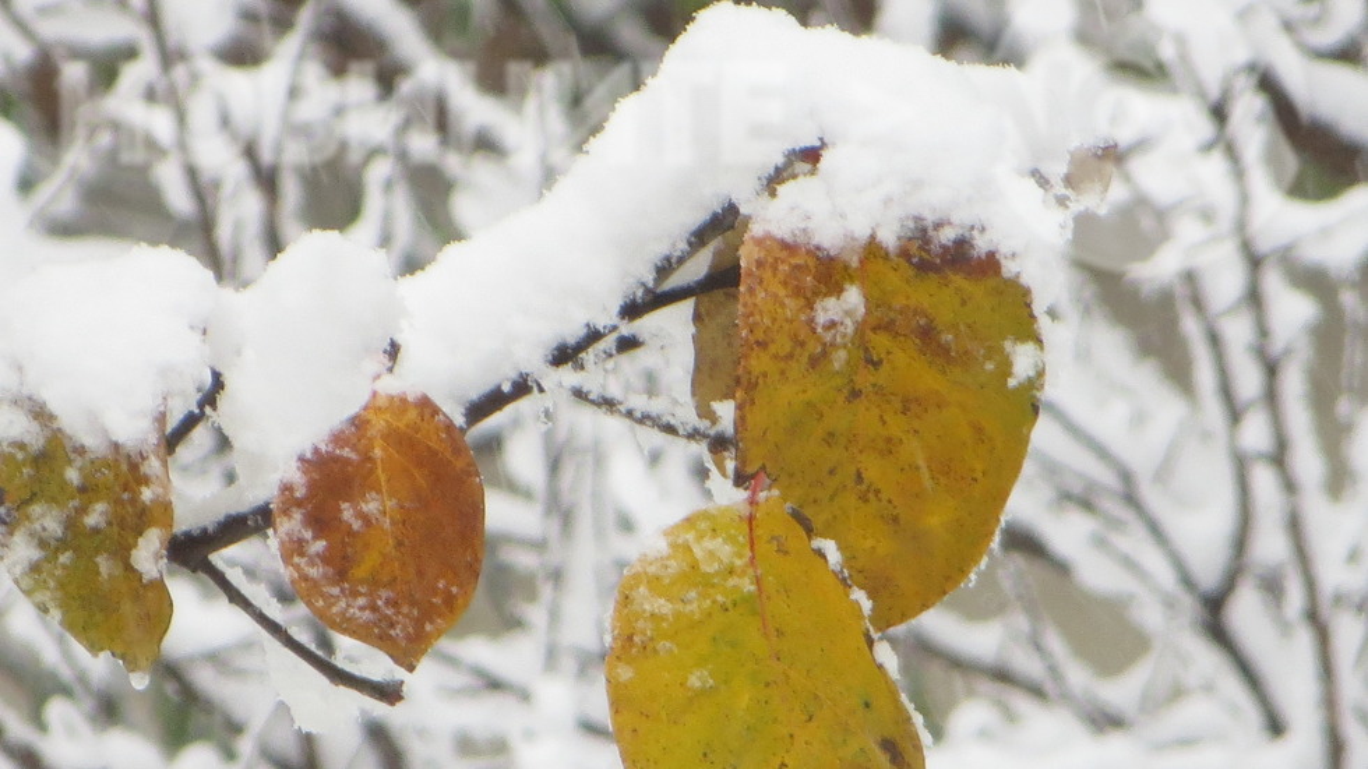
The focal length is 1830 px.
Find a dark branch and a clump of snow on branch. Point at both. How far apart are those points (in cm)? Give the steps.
Dark branch: pixel (595, 337), depth ≈ 30.6 cm
Clump of snow on branch: pixel (302, 349), depth ≈ 30.1 cm
Offset across the image ≈ 4.8 cm
Depth offset = 30.6 − 30.1 = 0.5 cm
Total distance = √(offset across the image² + depth offset²) = √(4.8² + 0.5²) = 4.8 cm
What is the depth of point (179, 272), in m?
0.31
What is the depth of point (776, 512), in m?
0.27
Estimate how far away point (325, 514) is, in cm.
28.1
